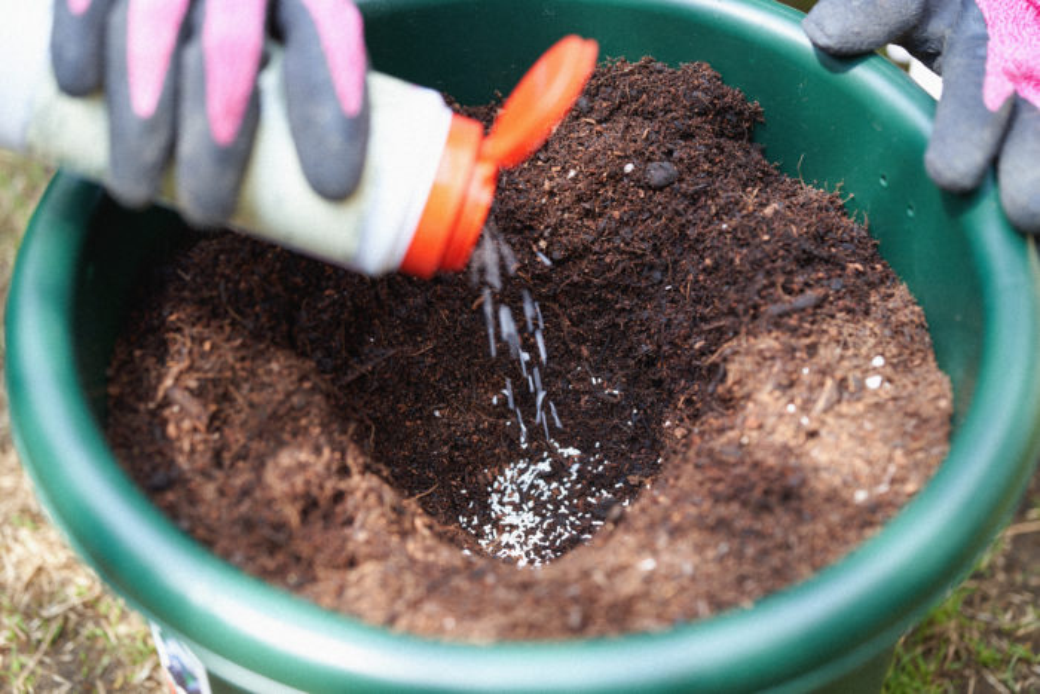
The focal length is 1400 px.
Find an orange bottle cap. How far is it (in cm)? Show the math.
Pixel: (494, 153)
Endpoints: (407, 272), (583, 40)
Span in pixels = sqrt((583 - 407)^2 + (272 - 40)^2) = 291 px
True span: about 9.5 cm
Distance = focal length * true span / span in pixels = 1400 * 9.5 / 291 = 45.7 cm
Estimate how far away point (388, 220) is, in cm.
44.0
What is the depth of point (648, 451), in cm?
56.2
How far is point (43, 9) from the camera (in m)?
0.433
